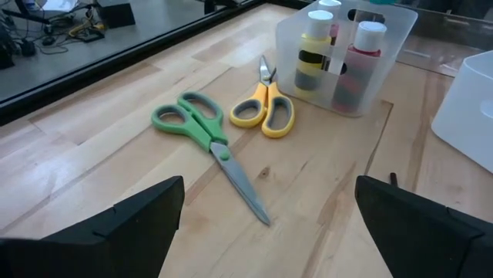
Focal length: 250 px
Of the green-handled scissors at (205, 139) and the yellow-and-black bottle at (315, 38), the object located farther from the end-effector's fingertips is the yellow-and-black bottle.
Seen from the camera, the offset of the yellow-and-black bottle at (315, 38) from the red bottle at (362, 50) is 4.4 centimeters left, 2.0 centimeters up and 2.0 centimeters forward.
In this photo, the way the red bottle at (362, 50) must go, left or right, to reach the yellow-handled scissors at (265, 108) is left.
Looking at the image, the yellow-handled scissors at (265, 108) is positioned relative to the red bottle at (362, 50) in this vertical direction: down.
